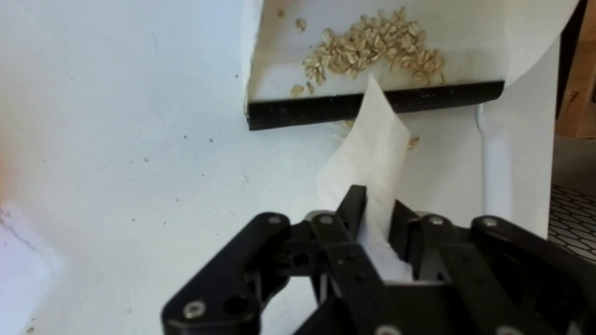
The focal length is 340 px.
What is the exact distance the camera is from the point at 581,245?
2.189ft

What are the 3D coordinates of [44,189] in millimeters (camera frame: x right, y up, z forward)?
(-135, -11, 180)

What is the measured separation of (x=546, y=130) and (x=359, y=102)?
0.19 metres

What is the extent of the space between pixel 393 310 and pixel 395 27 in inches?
7.50

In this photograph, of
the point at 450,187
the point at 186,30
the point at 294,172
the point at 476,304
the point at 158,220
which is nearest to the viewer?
the point at 476,304

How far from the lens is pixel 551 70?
28.0cm

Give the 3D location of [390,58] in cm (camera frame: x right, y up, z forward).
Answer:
(5.8, 7.1, 22.1)

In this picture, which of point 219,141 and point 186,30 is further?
point 219,141

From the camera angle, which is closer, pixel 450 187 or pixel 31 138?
pixel 31 138

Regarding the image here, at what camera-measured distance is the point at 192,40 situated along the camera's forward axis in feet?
0.61

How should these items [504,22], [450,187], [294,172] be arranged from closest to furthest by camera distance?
[294,172] → [504,22] → [450,187]

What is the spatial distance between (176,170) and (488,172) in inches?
9.92

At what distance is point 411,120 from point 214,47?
0.476ft

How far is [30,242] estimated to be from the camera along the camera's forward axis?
0.604 ft

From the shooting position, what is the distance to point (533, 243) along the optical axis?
11.2 cm

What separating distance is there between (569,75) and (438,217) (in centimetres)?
44.8

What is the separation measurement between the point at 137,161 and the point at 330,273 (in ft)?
0.47

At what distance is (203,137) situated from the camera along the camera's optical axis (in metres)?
0.20

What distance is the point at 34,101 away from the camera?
0.17 m

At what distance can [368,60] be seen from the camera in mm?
215

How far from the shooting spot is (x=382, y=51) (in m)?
0.22

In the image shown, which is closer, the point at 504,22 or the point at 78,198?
the point at 78,198

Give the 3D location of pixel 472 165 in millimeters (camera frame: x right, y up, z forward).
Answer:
(142, 3, 283)
